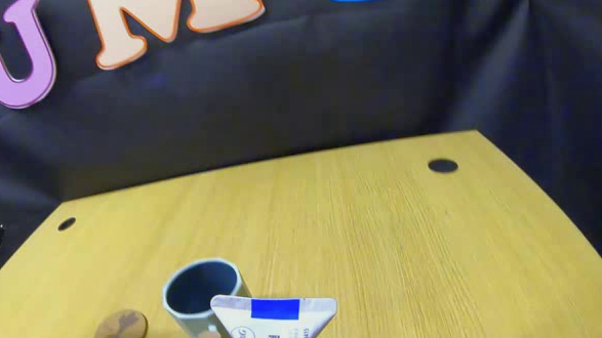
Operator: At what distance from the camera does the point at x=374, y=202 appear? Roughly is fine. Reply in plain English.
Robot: 50 centimeters or so.
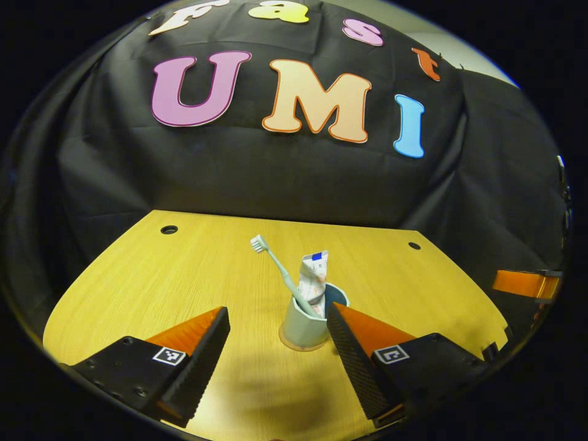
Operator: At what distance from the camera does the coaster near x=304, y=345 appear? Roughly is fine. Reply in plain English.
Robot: 23 centimeters or so.
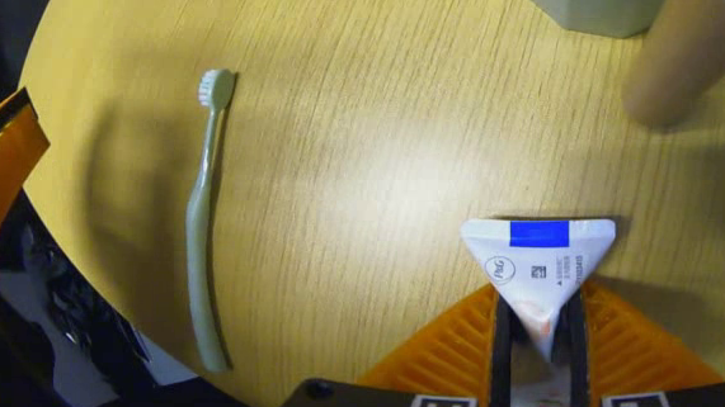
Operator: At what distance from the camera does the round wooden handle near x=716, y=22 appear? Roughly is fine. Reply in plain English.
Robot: 4 centimeters or so.
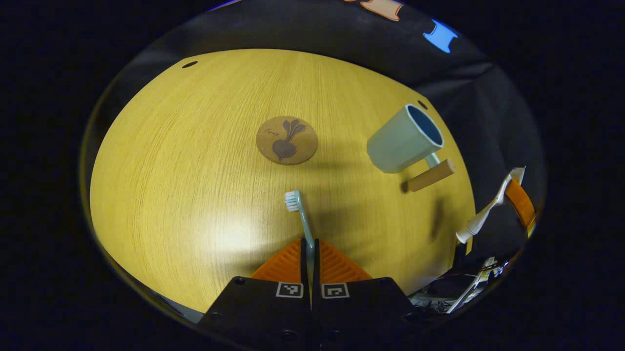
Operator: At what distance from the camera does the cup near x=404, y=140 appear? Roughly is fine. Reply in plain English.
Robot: 16 centimeters or so.
